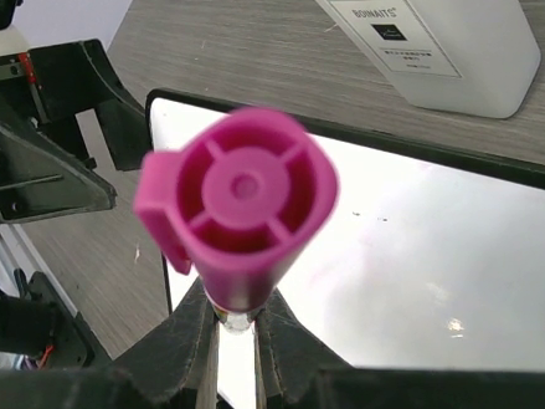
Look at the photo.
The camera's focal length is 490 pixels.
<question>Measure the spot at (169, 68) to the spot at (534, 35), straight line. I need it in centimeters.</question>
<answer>39.9 centimeters.</answer>
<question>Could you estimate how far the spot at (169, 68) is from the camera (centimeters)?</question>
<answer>58.2 centimeters.</answer>
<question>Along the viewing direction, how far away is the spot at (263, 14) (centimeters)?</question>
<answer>49.4 centimeters.</answer>
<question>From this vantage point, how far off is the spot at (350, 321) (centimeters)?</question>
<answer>19.6 centimeters.</answer>
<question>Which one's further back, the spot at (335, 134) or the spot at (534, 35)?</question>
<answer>The spot at (534, 35).</answer>
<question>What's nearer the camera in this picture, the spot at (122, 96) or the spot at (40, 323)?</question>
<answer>The spot at (122, 96).</answer>
